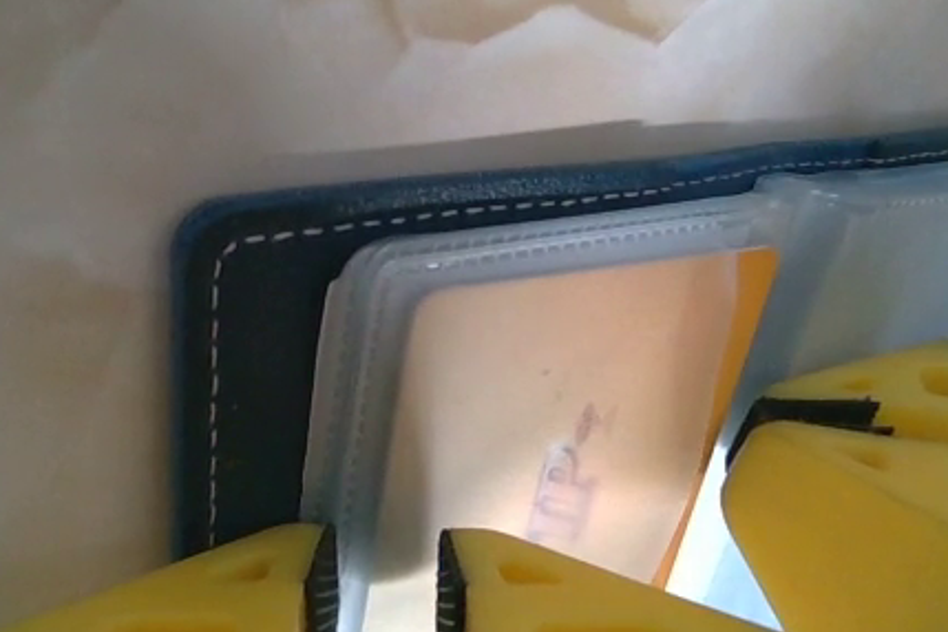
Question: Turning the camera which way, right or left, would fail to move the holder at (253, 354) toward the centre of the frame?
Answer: Right

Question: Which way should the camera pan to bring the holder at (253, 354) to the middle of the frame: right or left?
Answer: Left

